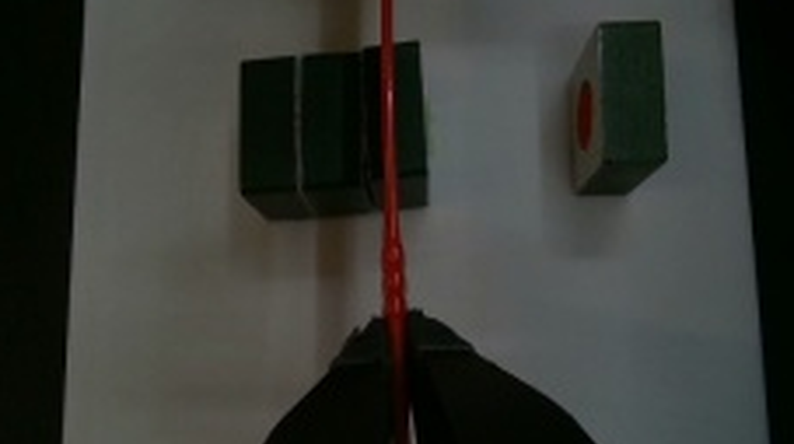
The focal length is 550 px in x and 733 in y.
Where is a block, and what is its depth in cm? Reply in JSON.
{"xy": [617, 110], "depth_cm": 15.7}
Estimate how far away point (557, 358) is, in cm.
18.1
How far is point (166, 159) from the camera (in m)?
0.197
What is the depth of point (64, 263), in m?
0.196
